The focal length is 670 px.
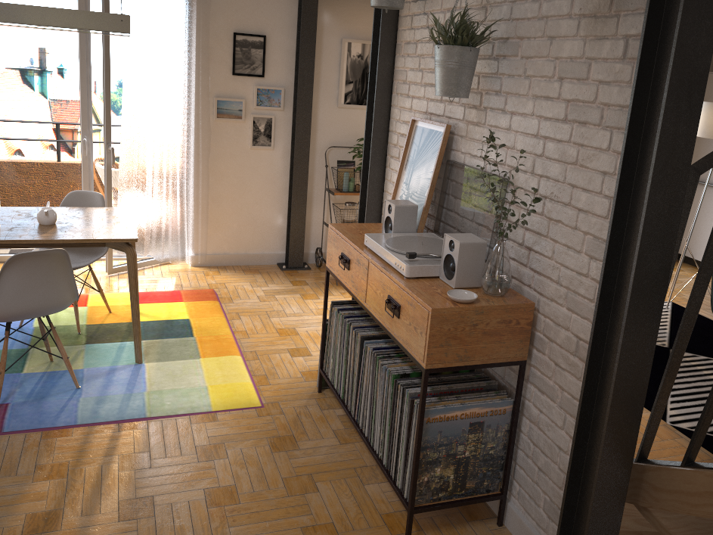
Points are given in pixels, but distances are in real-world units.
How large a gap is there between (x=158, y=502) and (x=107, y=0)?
365 cm

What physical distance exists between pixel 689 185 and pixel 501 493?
1.41 metres

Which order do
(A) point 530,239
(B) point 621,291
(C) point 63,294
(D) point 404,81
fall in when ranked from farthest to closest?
(D) point 404,81
(C) point 63,294
(A) point 530,239
(B) point 621,291

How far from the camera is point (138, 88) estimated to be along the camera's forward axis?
5.12 m

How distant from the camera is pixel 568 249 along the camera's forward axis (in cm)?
234

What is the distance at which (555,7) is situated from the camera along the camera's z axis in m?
2.35

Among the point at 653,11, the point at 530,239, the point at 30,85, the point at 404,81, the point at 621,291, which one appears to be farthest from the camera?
the point at 30,85

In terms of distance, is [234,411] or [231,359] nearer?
[234,411]

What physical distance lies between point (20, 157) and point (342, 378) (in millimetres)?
3556

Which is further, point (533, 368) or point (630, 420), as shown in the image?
point (533, 368)

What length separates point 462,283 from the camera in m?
2.57

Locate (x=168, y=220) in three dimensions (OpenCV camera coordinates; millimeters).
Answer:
(-1564, -391, 5584)

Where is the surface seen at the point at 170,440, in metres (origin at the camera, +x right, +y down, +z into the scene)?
(-0.87, 0.81, 3.20)

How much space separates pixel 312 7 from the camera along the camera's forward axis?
529 centimetres

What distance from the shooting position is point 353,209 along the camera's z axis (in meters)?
5.65

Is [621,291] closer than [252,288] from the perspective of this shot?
Yes

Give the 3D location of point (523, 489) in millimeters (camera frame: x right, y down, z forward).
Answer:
(657, 869, 2665)

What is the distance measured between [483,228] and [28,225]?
256cm

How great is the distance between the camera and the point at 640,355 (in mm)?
2008

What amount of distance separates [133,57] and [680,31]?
4274 millimetres

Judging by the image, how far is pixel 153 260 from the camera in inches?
224

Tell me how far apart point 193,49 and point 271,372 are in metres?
2.77

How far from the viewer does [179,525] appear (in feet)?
8.67
